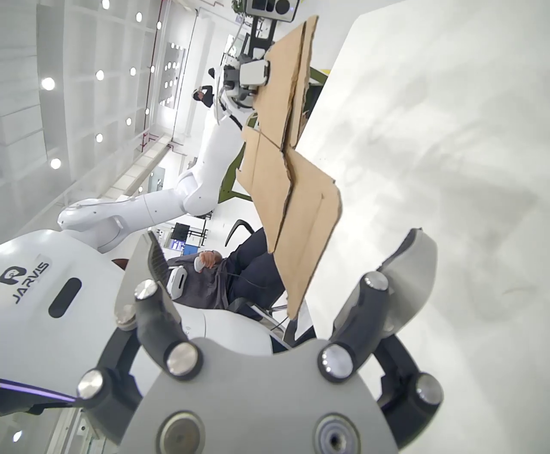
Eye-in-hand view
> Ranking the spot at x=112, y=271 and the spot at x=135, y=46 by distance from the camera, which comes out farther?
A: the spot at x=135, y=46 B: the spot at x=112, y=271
A: the spot at x=135, y=46
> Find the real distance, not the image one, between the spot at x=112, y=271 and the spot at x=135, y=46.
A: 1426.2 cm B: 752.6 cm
B: 752.6 cm
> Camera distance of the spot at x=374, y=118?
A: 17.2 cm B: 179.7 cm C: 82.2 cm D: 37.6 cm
D: 37.6 cm
